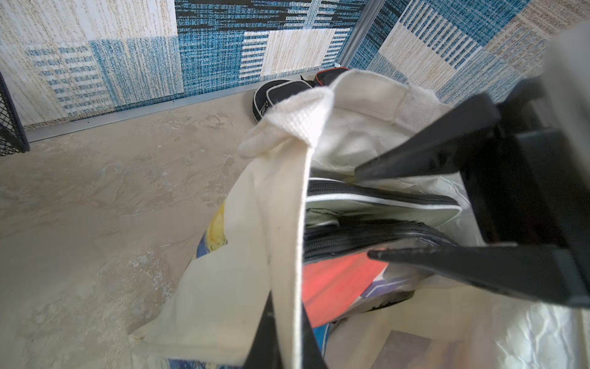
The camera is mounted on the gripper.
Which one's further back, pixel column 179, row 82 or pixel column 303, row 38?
Pixel column 303, row 38
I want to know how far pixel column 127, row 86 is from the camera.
Around 14.6 inches
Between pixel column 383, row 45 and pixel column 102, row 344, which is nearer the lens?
Pixel column 102, row 344
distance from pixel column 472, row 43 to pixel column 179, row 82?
Around 27.3 inches
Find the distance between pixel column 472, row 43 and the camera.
Around 19.9 inches
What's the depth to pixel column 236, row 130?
Around 17.1 inches
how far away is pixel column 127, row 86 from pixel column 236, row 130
Around 7.9 inches
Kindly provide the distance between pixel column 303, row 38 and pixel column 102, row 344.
Around 26.8 inches
